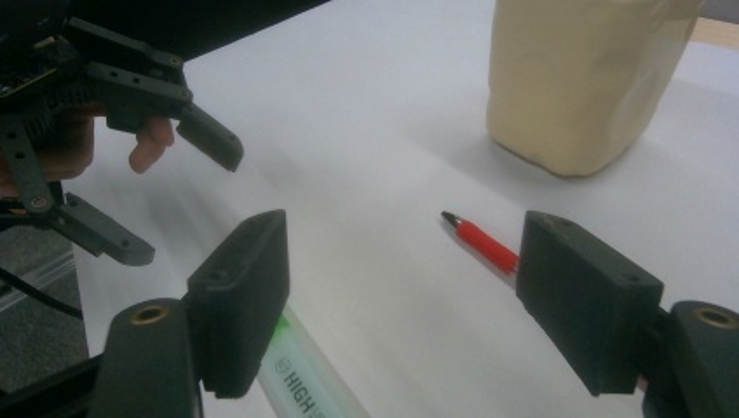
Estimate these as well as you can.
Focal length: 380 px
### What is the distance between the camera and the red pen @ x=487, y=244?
It's about 0.207 m away.

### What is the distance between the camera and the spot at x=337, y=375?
It's about 0.182 m away.

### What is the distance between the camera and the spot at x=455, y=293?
It's about 0.201 m away.

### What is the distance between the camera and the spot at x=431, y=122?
It's about 0.303 m away.

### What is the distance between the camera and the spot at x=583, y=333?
It's about 0.076 m away.

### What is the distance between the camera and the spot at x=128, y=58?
It's about 0.205 m away.

